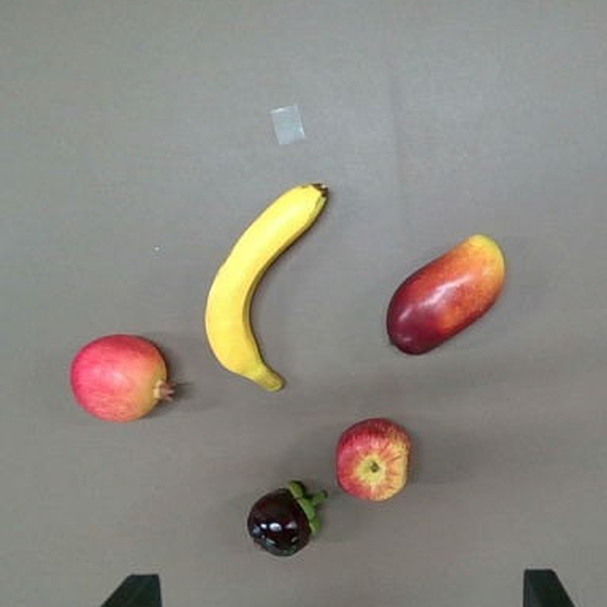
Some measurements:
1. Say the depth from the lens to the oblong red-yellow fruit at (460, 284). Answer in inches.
~19.9 inches.
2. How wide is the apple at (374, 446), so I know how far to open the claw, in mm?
~62 millimeters.
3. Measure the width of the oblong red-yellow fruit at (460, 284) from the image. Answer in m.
~0.063 meters.
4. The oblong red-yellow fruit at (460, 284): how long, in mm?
~116 millimeters.
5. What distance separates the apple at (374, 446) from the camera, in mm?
~528 millimeters.
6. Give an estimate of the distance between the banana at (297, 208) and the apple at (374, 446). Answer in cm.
~21.2 centimeters.
